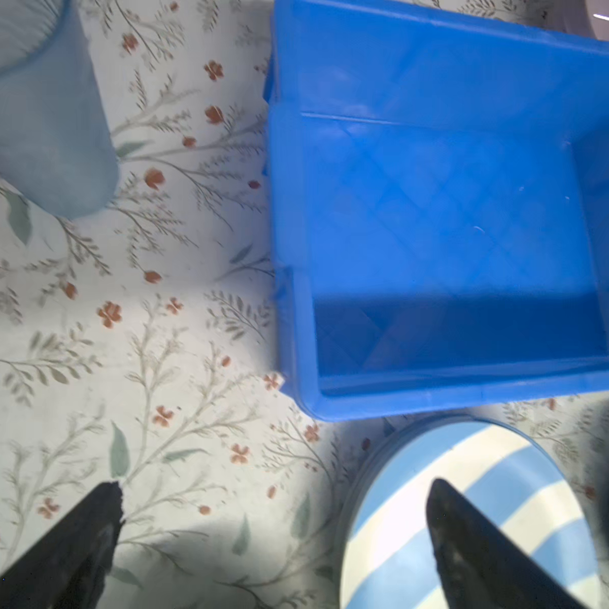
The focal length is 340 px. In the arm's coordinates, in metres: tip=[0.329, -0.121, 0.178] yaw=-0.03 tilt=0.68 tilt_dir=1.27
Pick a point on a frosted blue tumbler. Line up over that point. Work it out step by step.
Frosted blue tumbler: pixel (0, 112)
Going straight down, the gripper lands at: (218, 421)
Gap right in the picture: about -0.101 m
Gap up in the picture: about 0.129 m
Picture right, in the arm's axes = (cos(yaw), sin(yaw)) = (cos(-0.03), sin(-0.03)) = (1.000, -0.030)
Picture up, in the arm's axes = (-sin(yaw), cos(yaw)) = (0.030, 1.000)
Move = gap right * picture right + gap up * picture up = -0.101 * (1.000, -0.030) + 0.129 * (0.030, 1.000) = (-0.097, 0.132) m
Target = tip + move = (0.329, -0.121) + (-0.097, 0.132) = (0.232, 0.011) m
Distance to move = sqrt((-0.097)^2 + 0.132^2) = 0.164 m
Lined up to begin with (within 0.02 m)? 0.164 >= 0.02, so no
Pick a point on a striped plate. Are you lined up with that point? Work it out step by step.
Striped plate: pixel (494, 464)
Going straight down, the gripper lands at: (218, 421)
Gap right in the picture: about 0.202 m
Gap up in the picture: about -0.030 m
Picture right, in the arm's axes = (cos(yaw), sin(yaw)) = (cos(-0.03), sin(-0.03)) = (1.000, -0.030)
Picture up, in the arm's axes = (-sin(yaw), cos(yaw)) = (0.030, 1.000)
Move = gap right * picture right + gap up * picture up = 0.202 * (1.000, -0.030) + (-0.030) * (0.030, 1.000) = (0.201, -0.036) m
Target = tip + move = (0.329, -0.121) + (0.201, -0.036) = (0.530, -0.157) m
Distance to move = sqrt(0.201^2 + (-0.036)^2) = 0.204 m
Lined up (within 0.02 m)? 0.204 >= 0.02, so no
